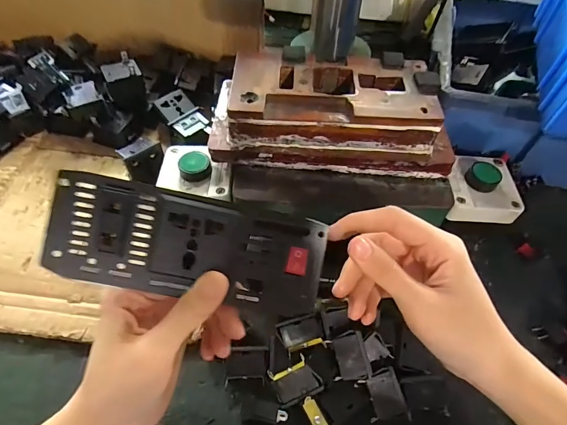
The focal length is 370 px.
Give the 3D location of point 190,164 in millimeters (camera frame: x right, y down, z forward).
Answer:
(-86, -45, 343)

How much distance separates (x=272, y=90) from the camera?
1.045ft

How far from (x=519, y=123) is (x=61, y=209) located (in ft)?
1.295

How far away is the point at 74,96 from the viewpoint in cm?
39.8

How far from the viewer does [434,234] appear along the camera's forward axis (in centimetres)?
21.3

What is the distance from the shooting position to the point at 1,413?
10.47 inches

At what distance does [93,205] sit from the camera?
0.623 ft

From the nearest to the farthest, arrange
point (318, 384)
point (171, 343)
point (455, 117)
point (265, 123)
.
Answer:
point (171, 343)
point (318, 384)
point (265, 123)
point (455, 117)

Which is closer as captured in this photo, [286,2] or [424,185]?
[424,185]

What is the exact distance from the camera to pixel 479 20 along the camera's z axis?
514mm

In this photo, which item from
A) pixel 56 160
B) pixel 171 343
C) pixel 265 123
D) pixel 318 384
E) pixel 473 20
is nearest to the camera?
pixel 171 343

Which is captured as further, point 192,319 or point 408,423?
point 408,423

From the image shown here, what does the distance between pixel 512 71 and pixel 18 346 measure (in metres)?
0.584

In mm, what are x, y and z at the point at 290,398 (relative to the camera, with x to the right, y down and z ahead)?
(5, 136, 265)

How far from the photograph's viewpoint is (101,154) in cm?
42.5

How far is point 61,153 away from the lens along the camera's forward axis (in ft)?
1.387

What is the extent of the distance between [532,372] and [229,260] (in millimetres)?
179

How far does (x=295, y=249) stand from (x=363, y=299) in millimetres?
59

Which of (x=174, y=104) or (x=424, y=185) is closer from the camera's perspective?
(x=424, y=185)

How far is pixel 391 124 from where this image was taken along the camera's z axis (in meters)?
0.307

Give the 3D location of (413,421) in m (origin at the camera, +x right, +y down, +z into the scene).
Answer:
(0.096, 0.155, 0.269)

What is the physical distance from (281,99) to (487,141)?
229 millimetres

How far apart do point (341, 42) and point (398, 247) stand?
302 millimetres
